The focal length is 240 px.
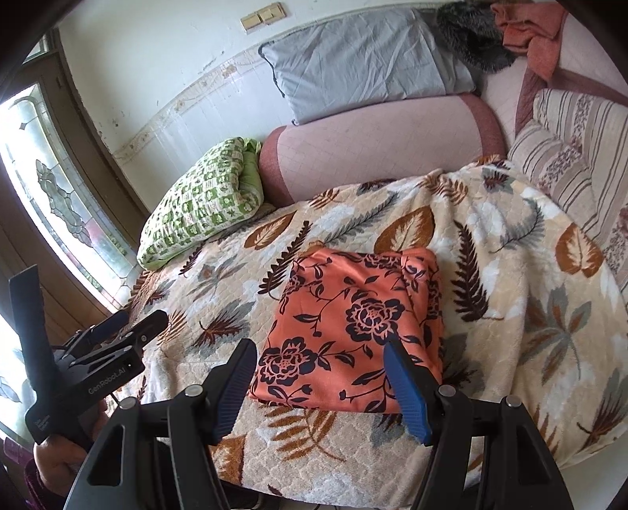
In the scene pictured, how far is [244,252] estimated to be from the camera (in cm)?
62.8

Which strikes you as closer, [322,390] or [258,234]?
[322,390]

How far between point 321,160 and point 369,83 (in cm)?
31.6

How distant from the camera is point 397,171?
2.131 ft

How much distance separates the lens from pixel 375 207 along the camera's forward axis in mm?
561

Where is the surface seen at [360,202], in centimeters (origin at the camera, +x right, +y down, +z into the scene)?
(11.6, -13.4, 60.4)

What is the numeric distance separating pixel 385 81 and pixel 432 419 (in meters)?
0.840

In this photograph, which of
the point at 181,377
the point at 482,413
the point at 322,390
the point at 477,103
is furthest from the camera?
the point at 477,103

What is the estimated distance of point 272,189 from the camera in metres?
0.777

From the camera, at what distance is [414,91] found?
0.598 meters

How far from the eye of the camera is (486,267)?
0.995ft

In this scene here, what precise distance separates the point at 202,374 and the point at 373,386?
12.10 inches

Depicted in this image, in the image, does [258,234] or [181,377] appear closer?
[181,377]

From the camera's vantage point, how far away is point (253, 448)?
0.245 metres

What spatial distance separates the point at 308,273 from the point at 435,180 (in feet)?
1.390

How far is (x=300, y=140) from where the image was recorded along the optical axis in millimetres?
716

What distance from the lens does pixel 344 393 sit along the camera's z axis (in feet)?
0.753

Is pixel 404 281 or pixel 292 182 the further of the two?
pixel 292 182

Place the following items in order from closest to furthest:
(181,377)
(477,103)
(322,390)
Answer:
(322,390), (181,377), (477,103)

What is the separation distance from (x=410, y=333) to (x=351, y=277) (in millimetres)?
148

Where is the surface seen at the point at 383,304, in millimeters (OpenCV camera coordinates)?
(88, 61, 296)

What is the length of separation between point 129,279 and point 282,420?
1.221 meters

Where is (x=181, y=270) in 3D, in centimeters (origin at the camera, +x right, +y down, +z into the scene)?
(-43.2, 4.1, 71.0)
